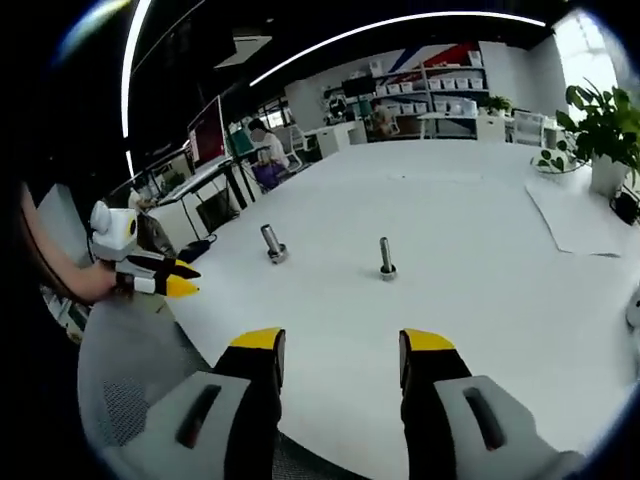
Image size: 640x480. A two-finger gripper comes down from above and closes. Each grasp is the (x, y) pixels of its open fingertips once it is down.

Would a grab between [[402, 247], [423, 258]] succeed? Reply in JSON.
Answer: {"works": false, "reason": "misses"}

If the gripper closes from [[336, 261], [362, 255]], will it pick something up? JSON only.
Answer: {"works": false, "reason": "misses"}

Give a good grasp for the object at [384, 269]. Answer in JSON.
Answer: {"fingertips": [[376, 253], [397, 264]]}

